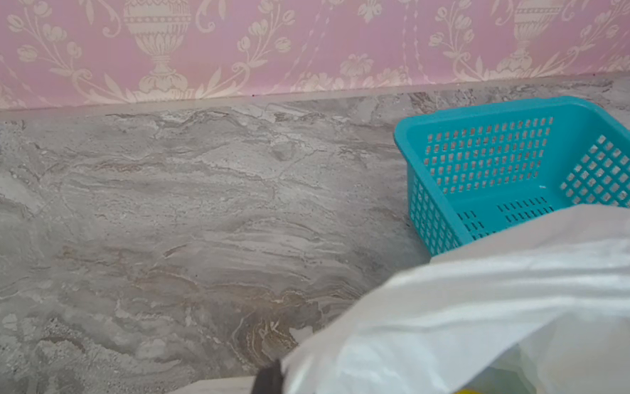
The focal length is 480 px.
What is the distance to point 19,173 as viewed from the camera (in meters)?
0.513

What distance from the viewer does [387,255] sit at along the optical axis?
1.699ft

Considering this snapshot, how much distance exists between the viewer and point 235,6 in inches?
22.71

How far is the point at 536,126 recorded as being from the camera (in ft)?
1.831

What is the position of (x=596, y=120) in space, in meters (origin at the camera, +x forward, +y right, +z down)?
(0.550, 0.313, -0.083)

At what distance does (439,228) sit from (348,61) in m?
0.310

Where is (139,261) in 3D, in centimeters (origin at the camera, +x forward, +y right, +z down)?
(47.0, -17.2, 5.6)

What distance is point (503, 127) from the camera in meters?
0.541

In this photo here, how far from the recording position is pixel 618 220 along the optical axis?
155 mm

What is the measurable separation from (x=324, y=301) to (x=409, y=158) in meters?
0.149

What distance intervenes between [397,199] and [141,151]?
306 mm

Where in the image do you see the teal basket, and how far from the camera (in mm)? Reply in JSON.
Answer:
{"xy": [495, 111], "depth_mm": 526}

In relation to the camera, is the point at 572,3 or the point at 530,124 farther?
the point at 572,3

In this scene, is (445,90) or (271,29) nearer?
(271,29)

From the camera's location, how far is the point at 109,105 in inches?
23.73

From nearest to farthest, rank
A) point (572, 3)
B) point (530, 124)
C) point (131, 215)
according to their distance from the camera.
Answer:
point (131, 215)
point (530, 124)
point (572, 3)

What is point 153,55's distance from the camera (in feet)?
1.958

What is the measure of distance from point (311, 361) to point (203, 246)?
41.1 centimetres
